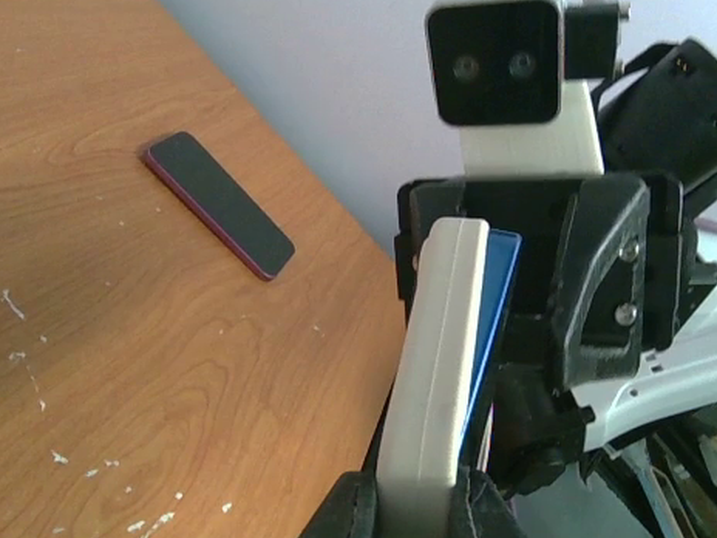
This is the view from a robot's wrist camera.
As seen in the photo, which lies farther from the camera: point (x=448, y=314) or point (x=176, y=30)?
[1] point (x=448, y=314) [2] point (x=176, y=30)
[2]
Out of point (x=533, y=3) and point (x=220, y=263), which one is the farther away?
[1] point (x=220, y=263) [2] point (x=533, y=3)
[1]
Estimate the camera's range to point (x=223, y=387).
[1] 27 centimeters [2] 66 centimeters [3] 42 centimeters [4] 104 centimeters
[3]
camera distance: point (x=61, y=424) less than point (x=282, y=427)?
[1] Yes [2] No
[1]
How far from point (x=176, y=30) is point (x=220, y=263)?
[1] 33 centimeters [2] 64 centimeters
[1]
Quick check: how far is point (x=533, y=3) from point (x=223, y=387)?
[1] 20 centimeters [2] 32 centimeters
[2]
